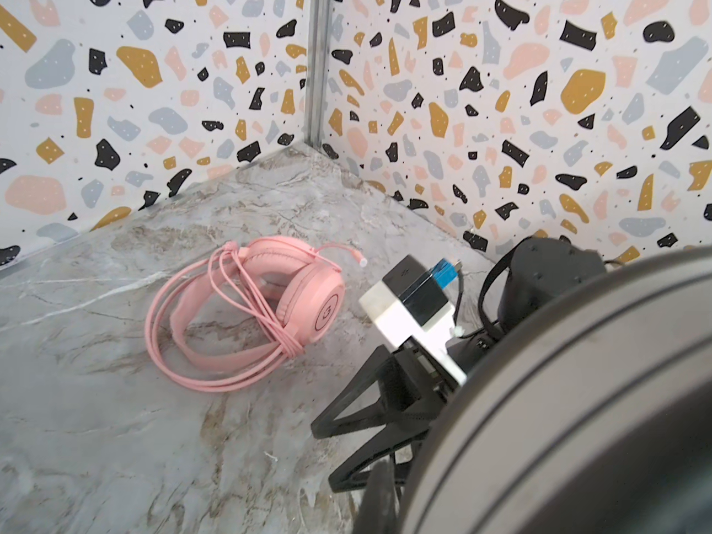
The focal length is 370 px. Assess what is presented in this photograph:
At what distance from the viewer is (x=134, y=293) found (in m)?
0.54

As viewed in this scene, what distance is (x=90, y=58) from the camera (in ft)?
1.70

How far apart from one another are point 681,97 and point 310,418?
2.142 feet

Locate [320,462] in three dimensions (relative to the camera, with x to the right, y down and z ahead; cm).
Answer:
(-3.7, 20.6, 42.5)

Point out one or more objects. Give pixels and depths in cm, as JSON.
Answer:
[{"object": "pink headset", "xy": [290, 294], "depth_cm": 46.2}]

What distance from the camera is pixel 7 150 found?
1.653 feet

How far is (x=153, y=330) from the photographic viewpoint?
0.50 m

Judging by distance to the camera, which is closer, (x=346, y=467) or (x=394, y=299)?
(x=394, y=299)

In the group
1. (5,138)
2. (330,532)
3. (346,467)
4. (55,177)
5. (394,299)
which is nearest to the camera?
(394,299)

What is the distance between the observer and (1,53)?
457 millimetres

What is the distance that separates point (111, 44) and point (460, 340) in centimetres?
55.2

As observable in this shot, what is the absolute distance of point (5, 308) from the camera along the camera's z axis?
50.3 cm

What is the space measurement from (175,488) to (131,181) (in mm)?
441

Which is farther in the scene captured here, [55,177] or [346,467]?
[55,177]

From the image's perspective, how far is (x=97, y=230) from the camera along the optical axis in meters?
0.61

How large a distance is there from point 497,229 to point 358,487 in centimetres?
60.5

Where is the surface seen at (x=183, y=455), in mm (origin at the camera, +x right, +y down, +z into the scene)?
(-175, 185, 416)

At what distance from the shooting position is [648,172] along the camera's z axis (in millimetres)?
533
